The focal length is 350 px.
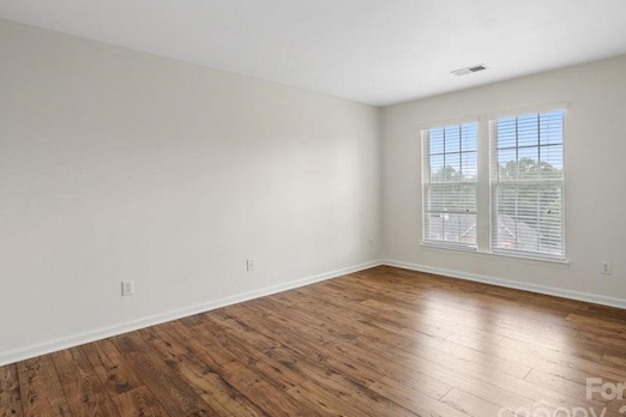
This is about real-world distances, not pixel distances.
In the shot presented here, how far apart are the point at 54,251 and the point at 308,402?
2.36 metres

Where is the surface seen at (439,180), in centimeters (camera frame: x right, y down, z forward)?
(185, -42, 505)

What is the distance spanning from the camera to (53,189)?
2926mm

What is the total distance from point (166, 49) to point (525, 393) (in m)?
3.90

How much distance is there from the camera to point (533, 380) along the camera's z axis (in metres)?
2.28

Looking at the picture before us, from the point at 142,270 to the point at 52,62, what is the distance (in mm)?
1907

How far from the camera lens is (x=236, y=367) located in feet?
8.55

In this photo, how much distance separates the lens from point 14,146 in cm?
275

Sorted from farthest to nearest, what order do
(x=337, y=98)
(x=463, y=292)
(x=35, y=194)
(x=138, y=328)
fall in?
(x=337, y=98)
(x=463, y=292)
(x=138, y=328)
(x=35, y=194)

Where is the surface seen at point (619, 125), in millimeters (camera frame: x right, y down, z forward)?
(3122, -852, 3422)

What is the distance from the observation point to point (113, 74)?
10.4 ft

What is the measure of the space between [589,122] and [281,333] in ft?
12.6

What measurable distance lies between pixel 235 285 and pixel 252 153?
5.03ft

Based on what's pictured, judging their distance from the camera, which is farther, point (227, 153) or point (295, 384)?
point (227, 153)

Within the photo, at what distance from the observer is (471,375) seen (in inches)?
93.2

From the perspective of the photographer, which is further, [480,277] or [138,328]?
[480,277]

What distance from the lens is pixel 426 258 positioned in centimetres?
523

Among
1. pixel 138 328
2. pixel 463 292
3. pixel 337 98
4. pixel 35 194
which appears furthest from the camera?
pixel 337 98

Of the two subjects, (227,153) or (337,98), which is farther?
(337,98)

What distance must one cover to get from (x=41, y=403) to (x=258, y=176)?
107 inches

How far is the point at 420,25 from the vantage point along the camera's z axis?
2.75 m

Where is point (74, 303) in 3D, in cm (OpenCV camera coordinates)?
(-198, 79, 306)

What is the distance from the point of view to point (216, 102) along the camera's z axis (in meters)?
3.84
